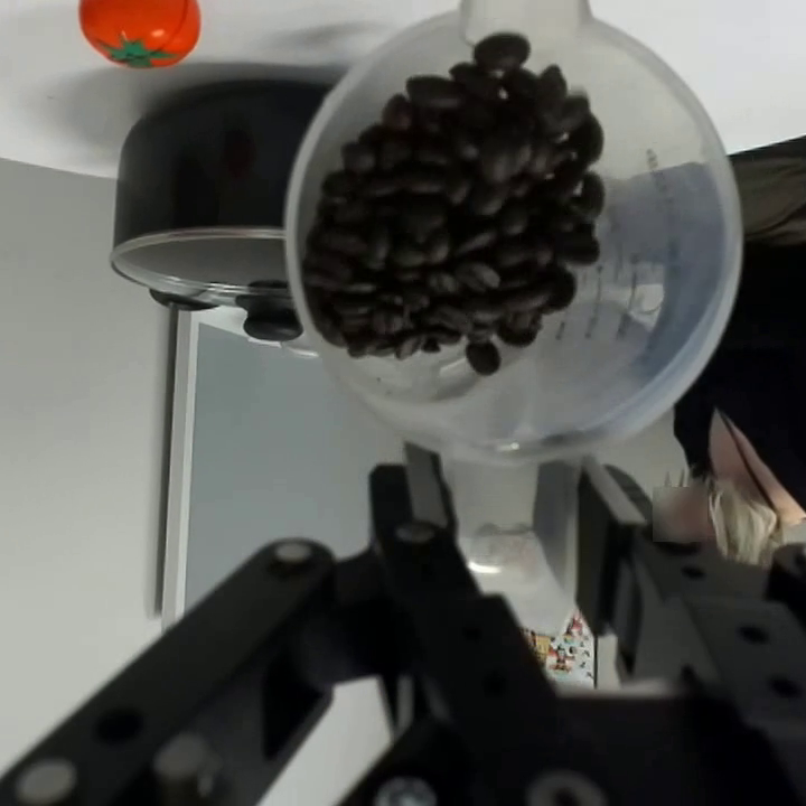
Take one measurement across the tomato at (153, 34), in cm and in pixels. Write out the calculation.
Actual span ~ 5.6 cm
Opposite edges: (84, 34), (198, 34)
Apparent span = 198 - 84 = 114 px
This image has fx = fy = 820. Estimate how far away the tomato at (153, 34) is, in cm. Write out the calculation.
Distance = focal length * actual span / apparent span = 820 * 5.6 / 114 = 40.3 cm
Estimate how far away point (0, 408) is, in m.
1.006
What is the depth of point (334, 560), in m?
0.122
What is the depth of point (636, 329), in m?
0.164
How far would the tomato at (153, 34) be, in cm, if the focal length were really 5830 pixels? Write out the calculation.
Distance = focal length * actual span / apparent span = 5830 * 5.6 / 114 = 286.4 cm
